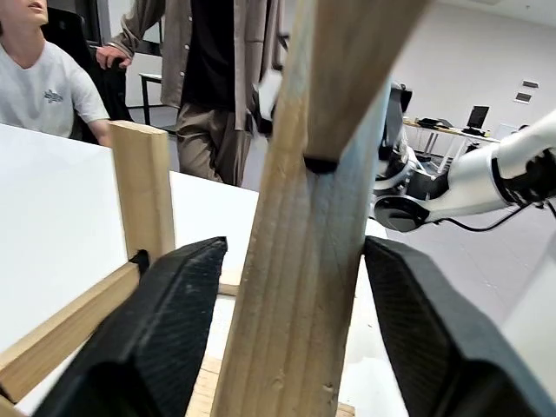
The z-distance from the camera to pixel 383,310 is 8.5 cm.
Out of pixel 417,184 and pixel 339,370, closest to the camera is pixel 339,370.
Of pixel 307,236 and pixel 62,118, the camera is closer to pixel 307,236.
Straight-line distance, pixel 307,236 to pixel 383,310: 3.4 cm.
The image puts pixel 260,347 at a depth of 9.0 cm.
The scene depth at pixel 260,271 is 9.3 cm.
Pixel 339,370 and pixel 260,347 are 2.8 cm apart.
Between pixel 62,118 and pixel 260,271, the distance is 127.1 cm.
